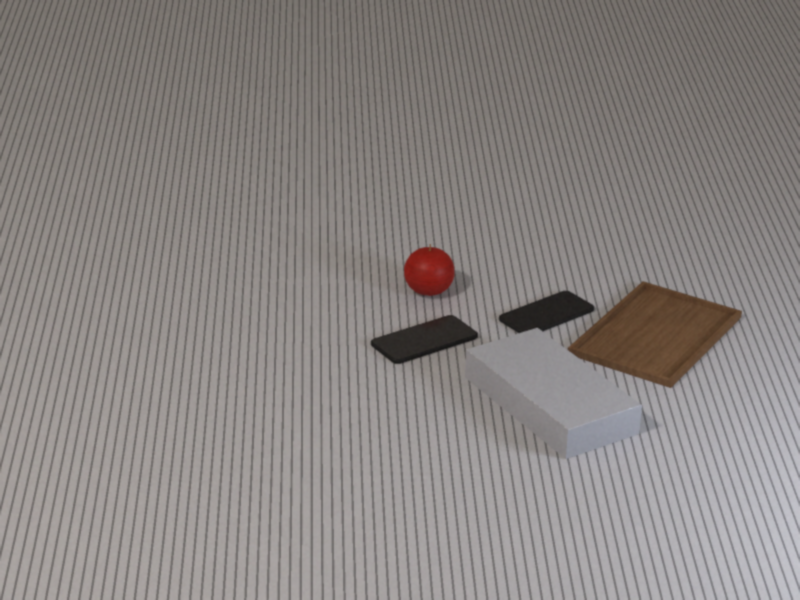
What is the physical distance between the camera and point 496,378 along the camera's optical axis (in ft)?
8.883

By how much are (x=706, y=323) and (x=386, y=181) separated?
2.208 ft

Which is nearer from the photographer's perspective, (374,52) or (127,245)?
(127,245)

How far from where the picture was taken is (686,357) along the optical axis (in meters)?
2.839

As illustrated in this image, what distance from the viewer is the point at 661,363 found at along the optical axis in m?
2.823

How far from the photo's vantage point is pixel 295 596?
233.5cm

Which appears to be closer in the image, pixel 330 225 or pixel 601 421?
pixel 601 421

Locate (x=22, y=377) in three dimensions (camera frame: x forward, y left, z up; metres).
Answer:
(2.756, 0.528, -0.108)

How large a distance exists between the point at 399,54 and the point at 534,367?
1273 mm

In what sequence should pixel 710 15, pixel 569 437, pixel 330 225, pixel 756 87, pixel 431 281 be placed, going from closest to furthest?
pixel 569 437
pixel 431 281
pixel 330 225
pixel 756 87
pixel 710 15

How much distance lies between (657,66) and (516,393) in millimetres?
1328

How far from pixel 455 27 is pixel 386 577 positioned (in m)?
1.836

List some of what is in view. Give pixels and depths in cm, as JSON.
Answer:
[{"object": "phone", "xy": [424, 339], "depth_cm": 285.7}, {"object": "box", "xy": [553, 392], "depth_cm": 266.3}]

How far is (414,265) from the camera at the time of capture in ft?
9.691

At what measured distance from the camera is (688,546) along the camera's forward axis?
2441mm

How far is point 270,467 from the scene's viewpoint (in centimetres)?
257.3

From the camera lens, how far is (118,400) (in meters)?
2.709

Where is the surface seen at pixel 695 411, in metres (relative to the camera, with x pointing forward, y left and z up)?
(2.717, -0.408, -0.154)
